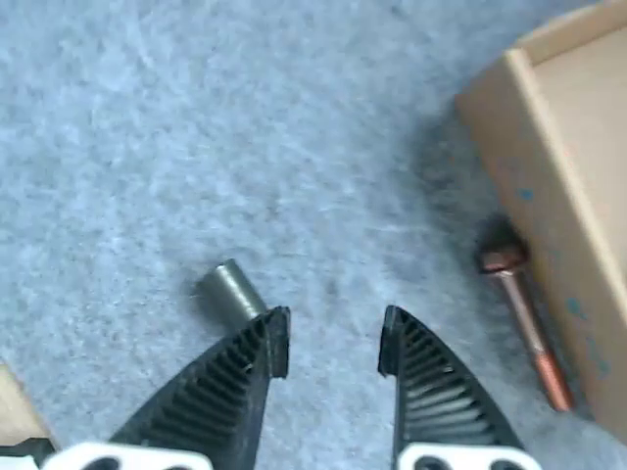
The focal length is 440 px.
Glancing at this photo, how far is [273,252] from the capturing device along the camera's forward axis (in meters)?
0.18

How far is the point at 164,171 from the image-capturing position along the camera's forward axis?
0.18 m

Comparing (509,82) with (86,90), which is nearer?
(509,82)

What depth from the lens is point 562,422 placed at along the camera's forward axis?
187 millimetres

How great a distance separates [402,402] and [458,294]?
0.346ft

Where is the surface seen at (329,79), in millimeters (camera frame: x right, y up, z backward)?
(2, 64, -181)

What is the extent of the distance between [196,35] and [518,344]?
18.3 centimetres

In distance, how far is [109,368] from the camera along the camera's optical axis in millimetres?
178

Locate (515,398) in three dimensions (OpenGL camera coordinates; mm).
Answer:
(80, -68, -186)

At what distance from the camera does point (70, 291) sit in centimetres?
17.7

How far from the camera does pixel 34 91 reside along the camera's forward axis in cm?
17.5

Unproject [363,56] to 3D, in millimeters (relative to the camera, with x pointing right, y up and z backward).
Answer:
(16, 73, -181)

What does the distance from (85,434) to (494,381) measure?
168 millimetres

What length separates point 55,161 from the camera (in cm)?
17.6

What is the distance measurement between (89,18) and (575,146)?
0.20 m

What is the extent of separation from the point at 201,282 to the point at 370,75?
0.11 meters

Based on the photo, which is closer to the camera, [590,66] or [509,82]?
[509,82]

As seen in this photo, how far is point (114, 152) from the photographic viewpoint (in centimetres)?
17.7

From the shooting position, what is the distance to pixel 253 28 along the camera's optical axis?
179 millimetres

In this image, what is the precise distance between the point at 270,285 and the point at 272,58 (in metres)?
0.09
